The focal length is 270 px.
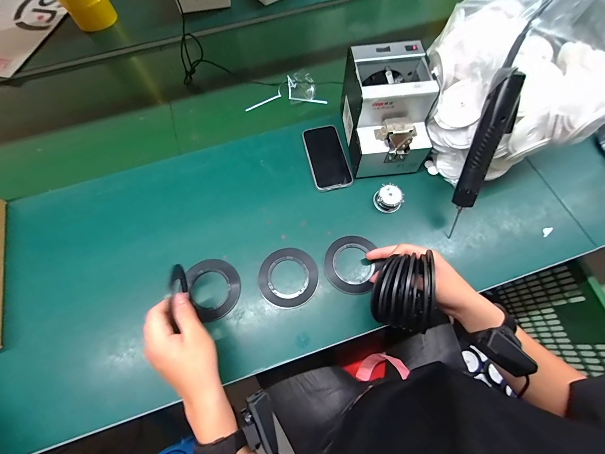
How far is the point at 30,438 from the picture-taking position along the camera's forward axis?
14.90 inches

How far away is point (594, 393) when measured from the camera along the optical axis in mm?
326

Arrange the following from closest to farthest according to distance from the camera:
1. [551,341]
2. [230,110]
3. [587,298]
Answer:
[230,110]
[587,298]
[551,341]

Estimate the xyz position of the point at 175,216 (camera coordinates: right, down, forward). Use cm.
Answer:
(-24.3, -2.1, 51.5)

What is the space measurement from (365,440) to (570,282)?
36.35 inches

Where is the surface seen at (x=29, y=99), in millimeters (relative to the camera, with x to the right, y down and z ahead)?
(-739, -344, 731)

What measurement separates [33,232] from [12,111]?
47.9cm

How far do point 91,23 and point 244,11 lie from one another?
1.360ft

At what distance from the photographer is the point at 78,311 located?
0.455 meters

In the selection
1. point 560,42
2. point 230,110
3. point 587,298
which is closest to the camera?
point 560,42

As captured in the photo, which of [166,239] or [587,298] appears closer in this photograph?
[166,239]

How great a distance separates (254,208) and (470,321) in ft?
1.302

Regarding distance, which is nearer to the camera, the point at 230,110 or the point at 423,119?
the point at 423,119

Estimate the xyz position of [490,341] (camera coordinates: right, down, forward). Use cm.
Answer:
(23.6, 14.4, 34.0)

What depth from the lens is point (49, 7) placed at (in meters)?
0.779

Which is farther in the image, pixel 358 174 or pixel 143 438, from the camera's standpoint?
pixel 143 438

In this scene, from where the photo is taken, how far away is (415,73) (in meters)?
0.476

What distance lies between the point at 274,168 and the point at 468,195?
348mm

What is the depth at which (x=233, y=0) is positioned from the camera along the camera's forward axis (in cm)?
78.2

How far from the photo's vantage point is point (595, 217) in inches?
19.75

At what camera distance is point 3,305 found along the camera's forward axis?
452 millimetres

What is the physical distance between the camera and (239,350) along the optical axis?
1.370 feet

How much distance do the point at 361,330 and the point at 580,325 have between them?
0.876 metres
